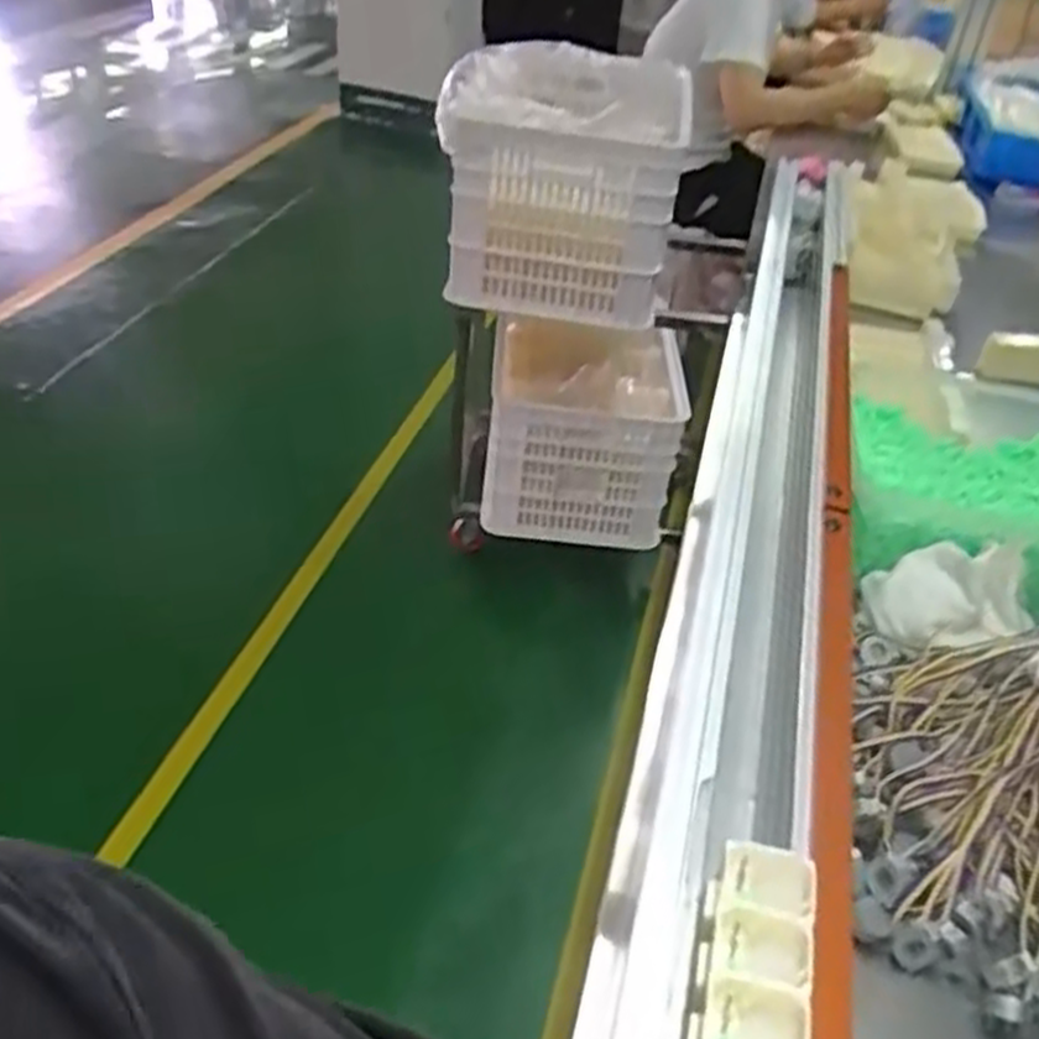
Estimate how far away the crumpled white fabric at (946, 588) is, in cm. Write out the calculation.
Endpoints: (860, 596), (1025, 570)
Real size ≈ 13.3 cm
Apparent size = √((1025 - 860)² + (596 - 570)²) = 167 px
Focal length ≈ 950 px
Depth = focal length × real size / apparent size = 950 × 13.3 / 167 = 75.7 cm
